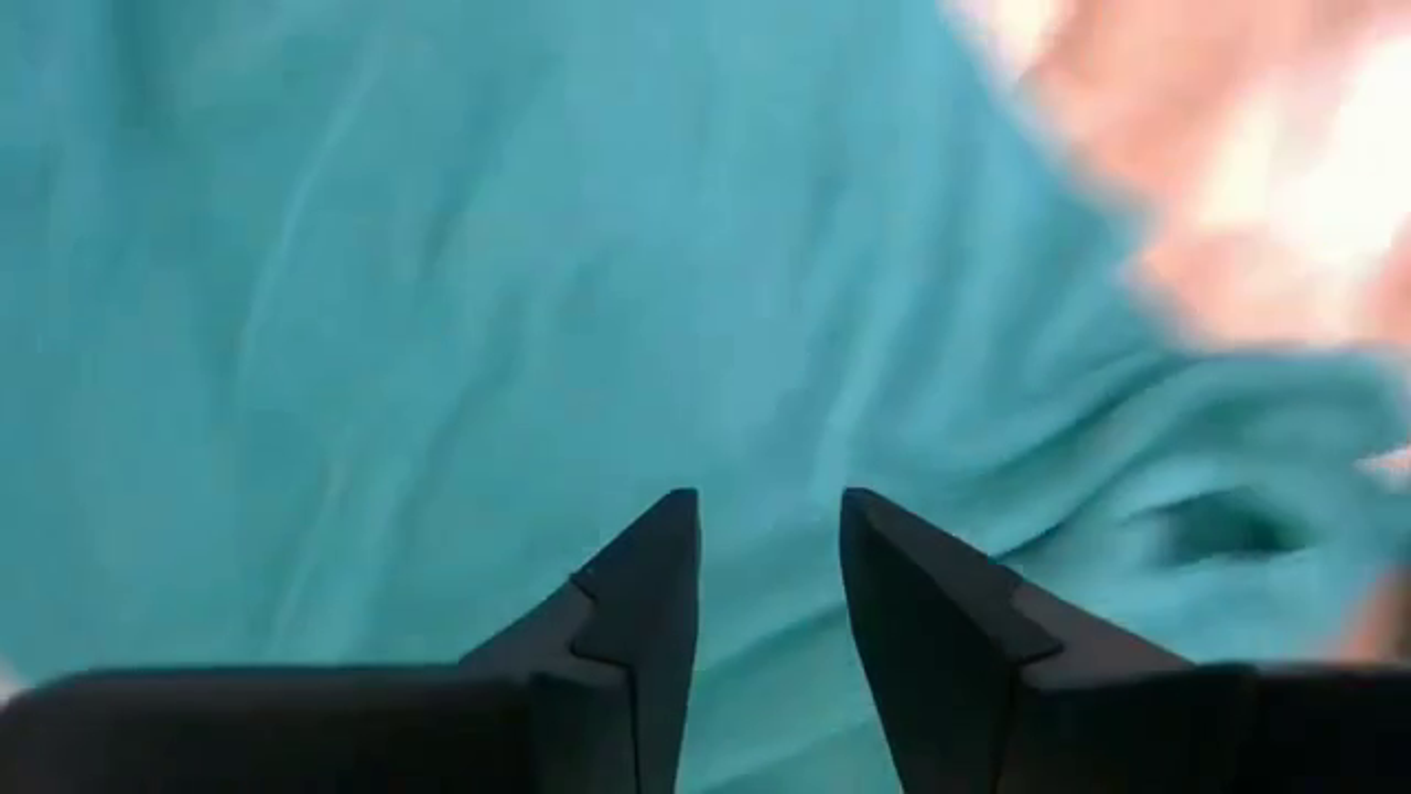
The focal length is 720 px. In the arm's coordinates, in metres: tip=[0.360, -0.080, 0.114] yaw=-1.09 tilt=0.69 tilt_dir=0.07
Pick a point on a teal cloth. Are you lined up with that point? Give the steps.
Teal cloth: at (472, 267)
Going straight down, the gripper lands at: (627, 564)
Error right in the picture ≈ -0.052 m
Error up in the picture ≈ 0.089 m
Picture right, in the arm's axes = (cos(yaw), sin(yaw)) = (cos(-1.09), sin(-1.09)) = (0.462, -0.887)
Picture up, in the arm's axes = (-sin(yaw), cos(yaw)) = (0.887, 0.462)
Move = error right × picture right + error up × picture up = -0.052 × (0.462, -0.887) + 0.089 × (0.887, 0.462) = (0.055, 0.087) m
Goal = tip + move = (0.360, -0.080) + (0.055, 0.087) = (0.415, 0.007) m
Length of the move = √(0.055² + 0.087²) = 0.103 m
Lined up (within 0.02 m)? 0.103 ≥ 0.02, so no
